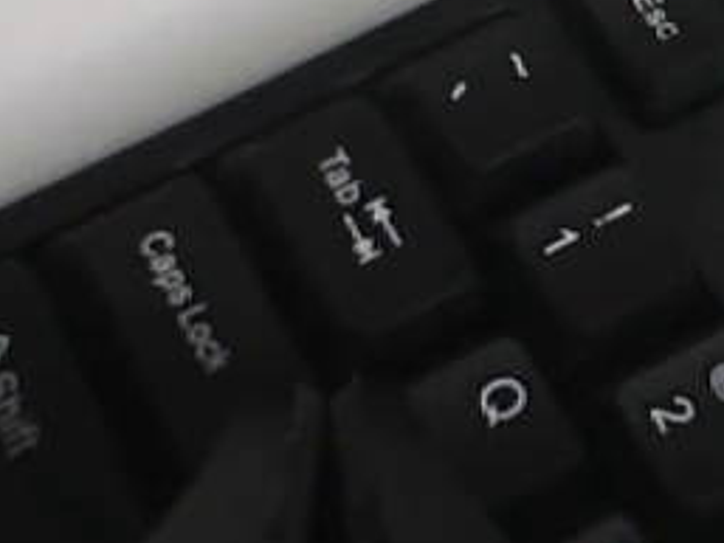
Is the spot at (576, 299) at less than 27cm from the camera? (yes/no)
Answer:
Yes
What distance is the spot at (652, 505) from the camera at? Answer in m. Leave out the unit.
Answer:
0.130
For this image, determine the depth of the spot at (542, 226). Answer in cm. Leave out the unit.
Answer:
13.7
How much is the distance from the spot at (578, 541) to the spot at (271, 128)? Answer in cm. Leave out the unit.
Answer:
5.0
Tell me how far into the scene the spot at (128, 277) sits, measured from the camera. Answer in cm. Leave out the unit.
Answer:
13.3
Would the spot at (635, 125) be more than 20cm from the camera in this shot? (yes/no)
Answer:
No
